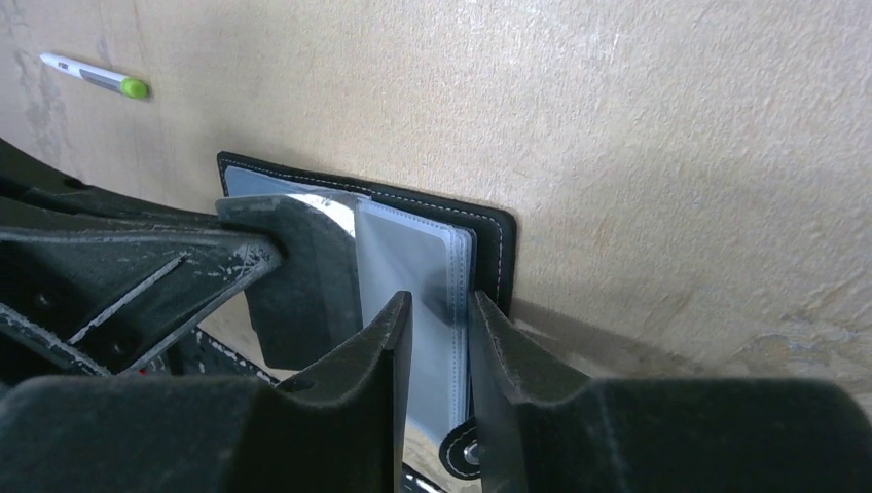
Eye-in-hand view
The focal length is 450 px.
> If someone wants to set a spoon beside the green cap @ [134, 88] on the side opposite the gripper, which side, right or left, in the camera's view should they use? Return JSON.
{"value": "left"}
> Would a gripper nudging the green cap @ [134, 88] straight to the image's vertical midline push it left or right? Return JSON.
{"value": "right"}
> If the sleeves @ [458, 277] is ranked as less distant from the camera than the green cap @ [134, 88], is that ranking correct or wrong? Return JSON.
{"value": "correct"}
